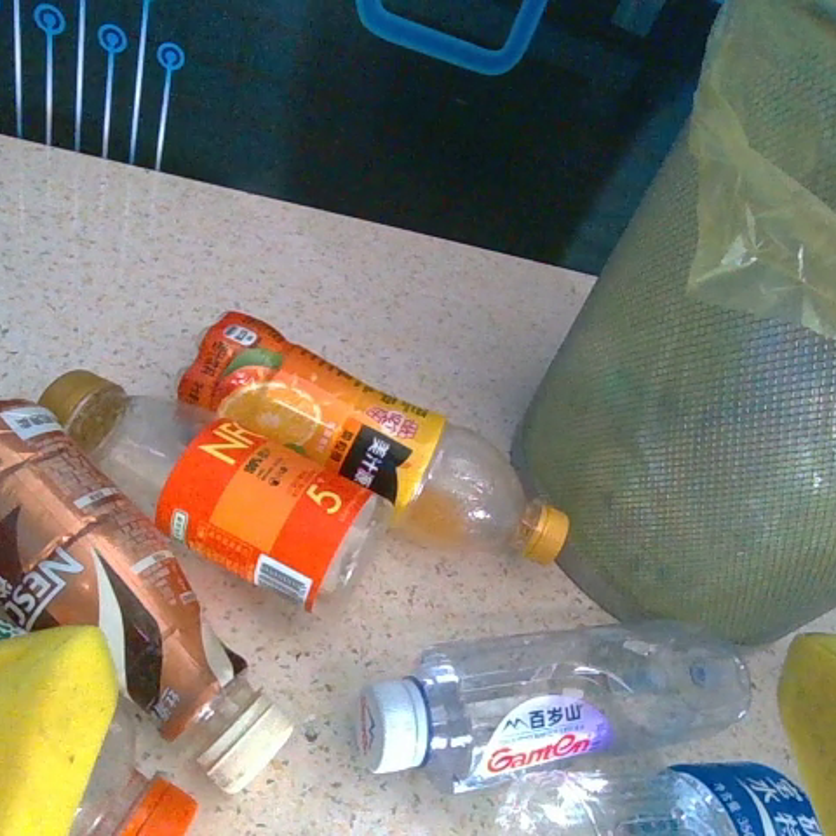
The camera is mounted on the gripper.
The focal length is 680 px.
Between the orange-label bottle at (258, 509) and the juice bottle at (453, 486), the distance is 0.098 m.
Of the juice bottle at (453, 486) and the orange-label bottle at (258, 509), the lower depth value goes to the orange-label bottle.
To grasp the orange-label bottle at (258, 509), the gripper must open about 0.074 m.
